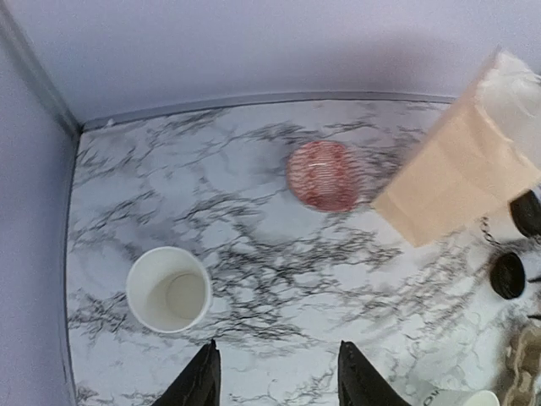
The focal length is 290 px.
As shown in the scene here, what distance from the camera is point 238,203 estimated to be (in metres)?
0.439

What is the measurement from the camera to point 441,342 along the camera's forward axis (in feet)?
1.235

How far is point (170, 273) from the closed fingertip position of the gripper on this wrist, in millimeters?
232

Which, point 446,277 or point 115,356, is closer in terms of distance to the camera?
point 115,356

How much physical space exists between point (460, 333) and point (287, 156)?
16.90 inches

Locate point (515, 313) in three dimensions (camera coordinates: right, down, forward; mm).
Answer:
(471, 205, 399)

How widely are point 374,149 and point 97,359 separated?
1.919ft

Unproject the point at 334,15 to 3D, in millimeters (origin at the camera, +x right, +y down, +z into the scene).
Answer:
(96, -317, 390)

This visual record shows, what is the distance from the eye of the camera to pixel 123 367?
1.080 ft

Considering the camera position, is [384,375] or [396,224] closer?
[384,375]

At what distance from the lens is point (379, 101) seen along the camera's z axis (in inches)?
21.75

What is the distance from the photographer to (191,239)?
0.411 m

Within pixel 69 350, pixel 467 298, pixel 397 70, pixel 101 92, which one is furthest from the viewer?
pixel 397 70

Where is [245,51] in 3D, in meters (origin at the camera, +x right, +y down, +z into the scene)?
(-0.052, -0.270, 0.438)

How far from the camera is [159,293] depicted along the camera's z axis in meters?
0.304

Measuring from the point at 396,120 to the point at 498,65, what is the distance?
29.3 centimetres

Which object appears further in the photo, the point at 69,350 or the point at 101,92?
the point at 101,92

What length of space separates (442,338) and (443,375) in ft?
0.207

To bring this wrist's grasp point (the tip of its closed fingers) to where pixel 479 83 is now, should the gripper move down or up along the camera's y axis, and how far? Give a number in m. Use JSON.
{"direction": "up", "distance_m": 0.186}

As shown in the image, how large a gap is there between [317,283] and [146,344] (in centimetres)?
26.4

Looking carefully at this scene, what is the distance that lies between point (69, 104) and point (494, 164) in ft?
2.230

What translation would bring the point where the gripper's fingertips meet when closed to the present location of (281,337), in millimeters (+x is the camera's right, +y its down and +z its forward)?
(7, 126, 276)

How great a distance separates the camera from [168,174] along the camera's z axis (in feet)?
1.467

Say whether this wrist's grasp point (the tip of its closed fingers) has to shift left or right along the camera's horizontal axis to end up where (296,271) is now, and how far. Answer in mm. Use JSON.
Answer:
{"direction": "right", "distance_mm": 29}

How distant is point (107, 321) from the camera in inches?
13.81

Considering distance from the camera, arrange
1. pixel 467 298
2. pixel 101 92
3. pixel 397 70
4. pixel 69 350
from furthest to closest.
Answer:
pixel 397 70
pixel 101 92
pixel 467 298
pixel 69 350

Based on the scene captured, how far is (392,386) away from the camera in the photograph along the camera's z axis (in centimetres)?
34.8
